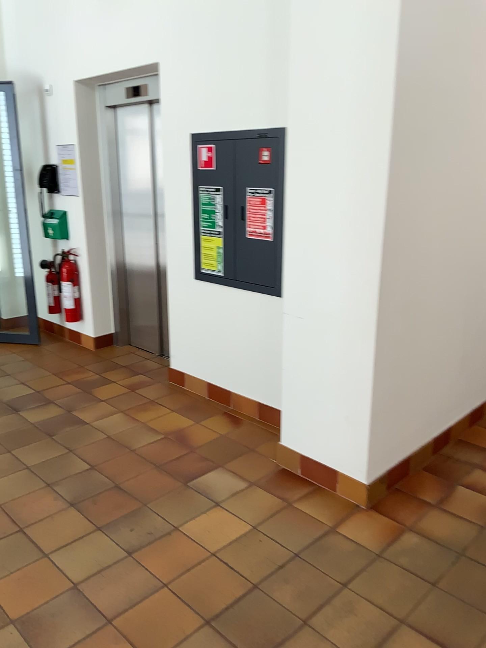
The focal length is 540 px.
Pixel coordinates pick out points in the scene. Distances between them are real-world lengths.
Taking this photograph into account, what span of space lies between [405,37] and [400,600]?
2.19 metres

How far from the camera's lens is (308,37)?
7.82 ft

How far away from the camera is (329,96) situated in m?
2.37

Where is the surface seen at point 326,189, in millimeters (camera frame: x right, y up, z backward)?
(389, 584, -2473)

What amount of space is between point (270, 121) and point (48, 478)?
2303 mm

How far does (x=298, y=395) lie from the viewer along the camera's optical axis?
9.39 feet

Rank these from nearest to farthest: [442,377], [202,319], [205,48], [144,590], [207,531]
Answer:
[144,590] < [207,531] < [442,377] < [205,48] < [202,319]

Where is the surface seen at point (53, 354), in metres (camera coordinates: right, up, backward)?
(-1.69, -0.34, -4.81)

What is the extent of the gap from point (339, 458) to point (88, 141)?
3.40 m

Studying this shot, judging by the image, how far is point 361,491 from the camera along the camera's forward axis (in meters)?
2.63

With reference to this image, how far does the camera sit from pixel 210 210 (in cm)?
356

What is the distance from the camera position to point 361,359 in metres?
2.48

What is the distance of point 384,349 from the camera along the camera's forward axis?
2447 mm

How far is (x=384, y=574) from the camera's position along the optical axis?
7.19 feet

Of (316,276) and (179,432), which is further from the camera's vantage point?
(179,432)

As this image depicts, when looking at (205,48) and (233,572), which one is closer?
(233,572)

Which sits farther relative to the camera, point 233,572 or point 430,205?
point 430,205

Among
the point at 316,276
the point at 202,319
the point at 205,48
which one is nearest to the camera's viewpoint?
the point at 316,276

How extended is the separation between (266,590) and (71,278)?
11.4 feet

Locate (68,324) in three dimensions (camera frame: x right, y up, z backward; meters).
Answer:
(-1.60, -0.07, -4.95)

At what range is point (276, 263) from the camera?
127 inches

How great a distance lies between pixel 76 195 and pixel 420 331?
3.27 meters

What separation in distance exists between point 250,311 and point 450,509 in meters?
1.61
